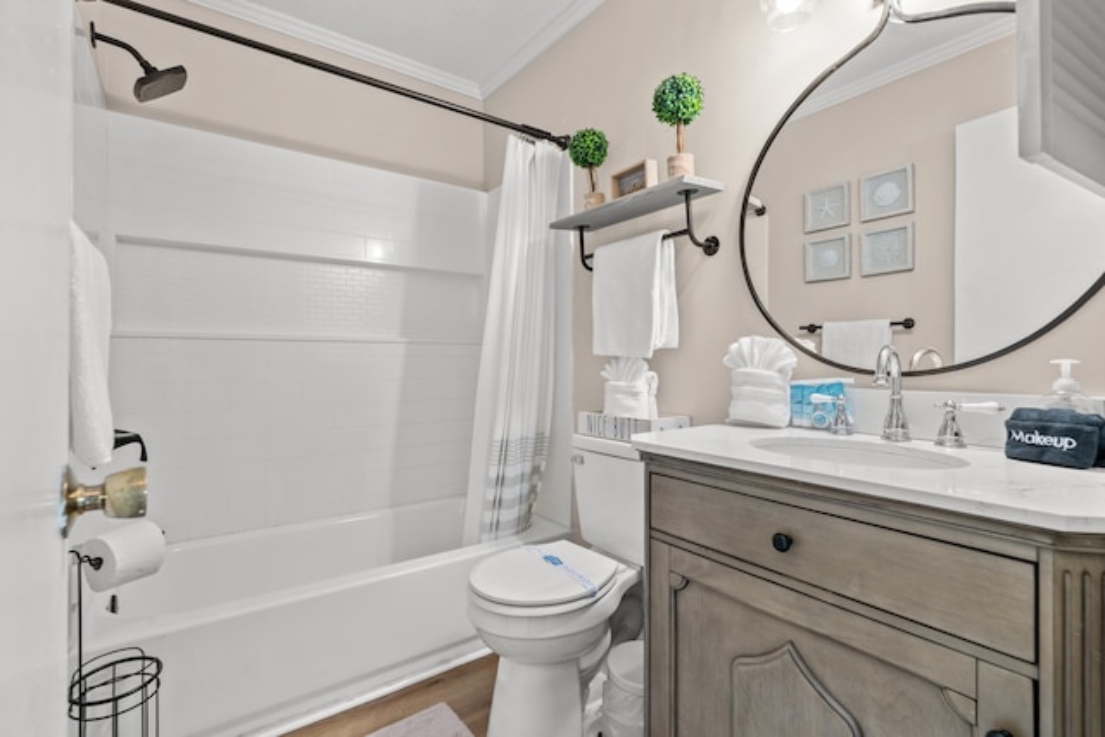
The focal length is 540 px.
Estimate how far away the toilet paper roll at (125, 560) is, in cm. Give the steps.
Endpoints: (82, 570), (165, 539)
Physical span ≈ 17.2 cm
Apparent span = sqrt((165 - 82)^2 + (570 - 539)^2) = 89 px
Distance = focal length * physical span / apparent span = 540 * 17.2 / 89 = 104.4 cm
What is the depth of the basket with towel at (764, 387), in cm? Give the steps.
Endpoints: (759, 335), (759, 427)
Physical span ≈ 24.0 cm
Apparent span = 427 - 335 = 92 px
Distance = focal length * physical span / apparent span = 540 * 24.0 / 92 = 140.9 cm
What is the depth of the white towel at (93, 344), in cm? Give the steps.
Endpoints: (89, 237), (92, 468)
Physical span ≈ 37.2 cm
Apparent span = sqrt((92 - 89)^2 + (468 - 237)^2) = 231 px
Distance = focal length * physical span / apparent span = 540 * 37.2 / 231 = 87.0 cm
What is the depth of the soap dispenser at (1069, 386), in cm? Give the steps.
Endpoints: (1072, 358), (1073, 410)
Physical span ≈ 9.4 cm
Apparent span = sqrt((1073 - 1072)^2 + (410 - 358)^2) = 52 px
Distance = focal length * physical span / apparent span = 540 * 9.4 / 52 = 97.6 cm
